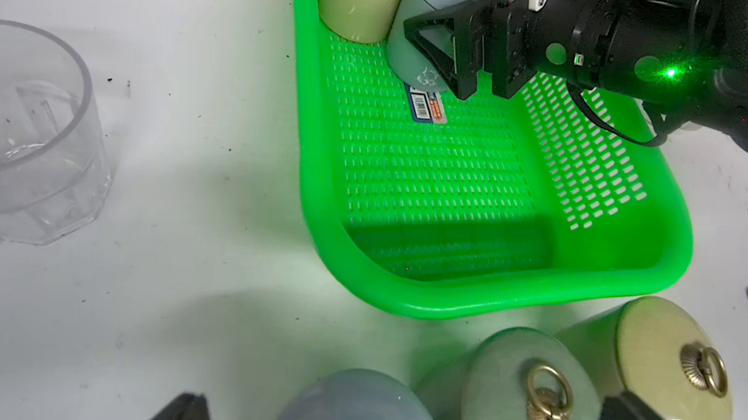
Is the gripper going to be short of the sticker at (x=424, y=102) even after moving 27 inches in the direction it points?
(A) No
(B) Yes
A

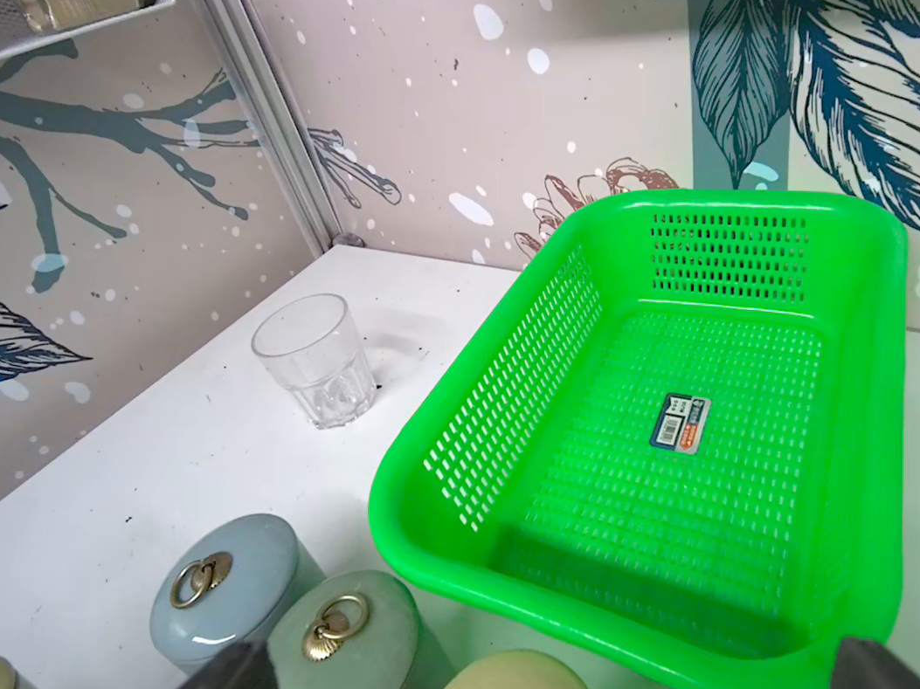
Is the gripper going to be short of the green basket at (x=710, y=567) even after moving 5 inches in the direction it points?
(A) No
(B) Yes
B

